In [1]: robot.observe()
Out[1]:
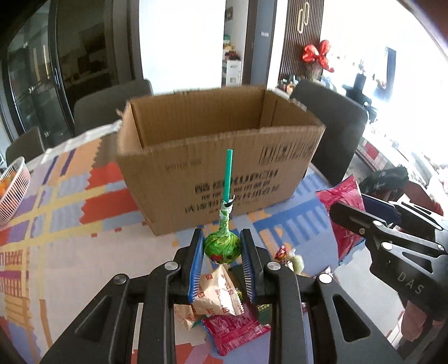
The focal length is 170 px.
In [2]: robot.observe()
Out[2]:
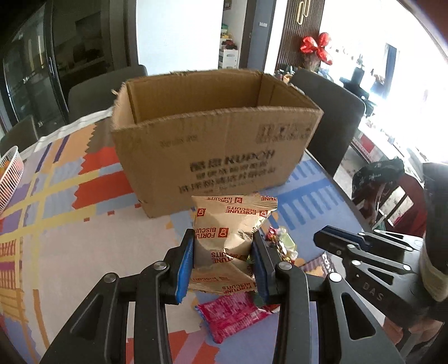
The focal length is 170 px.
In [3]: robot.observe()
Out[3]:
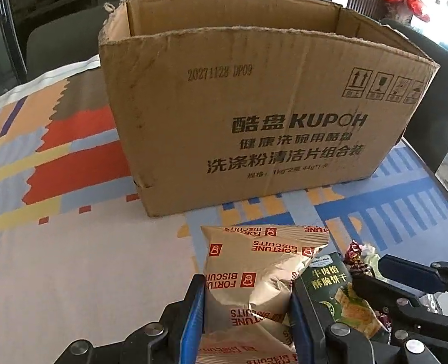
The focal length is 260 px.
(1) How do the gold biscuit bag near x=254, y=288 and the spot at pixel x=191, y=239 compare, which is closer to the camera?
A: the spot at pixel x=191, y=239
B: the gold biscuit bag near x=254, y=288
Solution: B
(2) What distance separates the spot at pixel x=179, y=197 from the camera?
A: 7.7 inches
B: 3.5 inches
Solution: A
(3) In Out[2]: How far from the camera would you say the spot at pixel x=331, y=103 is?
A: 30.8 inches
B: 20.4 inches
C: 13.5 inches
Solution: B
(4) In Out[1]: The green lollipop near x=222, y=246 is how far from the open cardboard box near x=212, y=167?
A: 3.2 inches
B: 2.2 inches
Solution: A
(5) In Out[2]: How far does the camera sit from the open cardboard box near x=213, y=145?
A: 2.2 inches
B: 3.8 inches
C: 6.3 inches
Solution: C
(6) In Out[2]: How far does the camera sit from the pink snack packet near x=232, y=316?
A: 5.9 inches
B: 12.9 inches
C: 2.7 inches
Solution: A
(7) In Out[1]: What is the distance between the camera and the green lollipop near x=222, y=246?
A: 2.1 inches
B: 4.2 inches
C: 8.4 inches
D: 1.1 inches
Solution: B
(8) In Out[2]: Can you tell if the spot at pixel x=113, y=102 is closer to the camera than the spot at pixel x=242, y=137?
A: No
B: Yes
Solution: A
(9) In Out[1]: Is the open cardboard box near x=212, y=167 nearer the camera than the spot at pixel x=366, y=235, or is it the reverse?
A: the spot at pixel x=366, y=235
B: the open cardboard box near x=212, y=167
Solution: A
